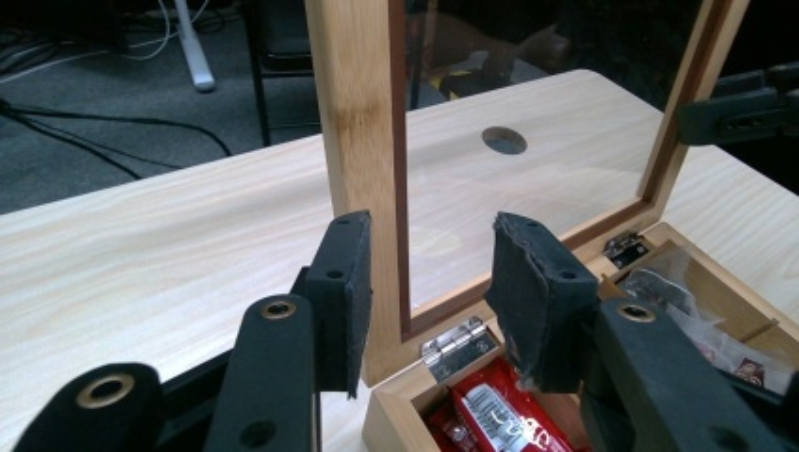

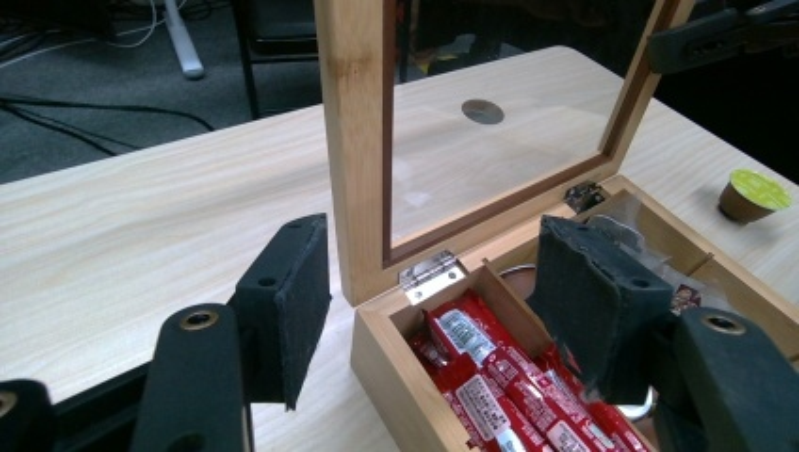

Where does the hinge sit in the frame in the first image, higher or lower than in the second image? lower
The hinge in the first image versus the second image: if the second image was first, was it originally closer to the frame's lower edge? no
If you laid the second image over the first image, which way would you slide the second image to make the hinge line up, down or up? down
